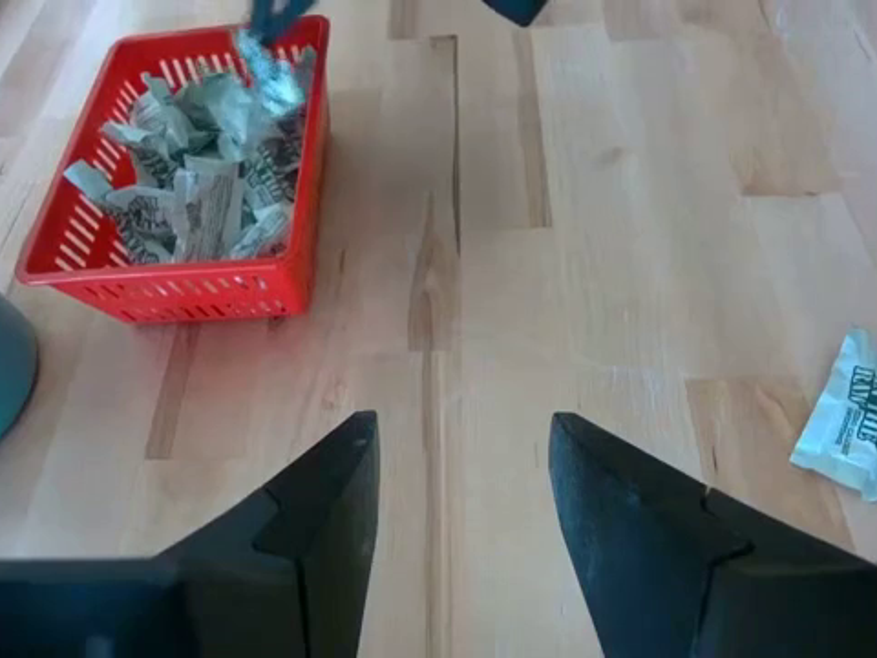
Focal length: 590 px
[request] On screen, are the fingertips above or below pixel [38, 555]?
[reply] above
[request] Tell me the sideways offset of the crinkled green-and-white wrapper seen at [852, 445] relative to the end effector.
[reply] right 14.5 centimeters
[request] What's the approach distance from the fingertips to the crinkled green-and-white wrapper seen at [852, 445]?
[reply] 8.6 centimeters
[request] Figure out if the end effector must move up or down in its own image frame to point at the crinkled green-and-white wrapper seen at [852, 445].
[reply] down
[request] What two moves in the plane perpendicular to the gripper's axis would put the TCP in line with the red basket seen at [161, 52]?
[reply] left 13.8 centimeters / up 8.8 centimeters
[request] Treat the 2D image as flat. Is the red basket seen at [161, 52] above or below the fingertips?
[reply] above
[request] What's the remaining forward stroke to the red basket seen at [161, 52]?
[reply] 23.1 centimeters
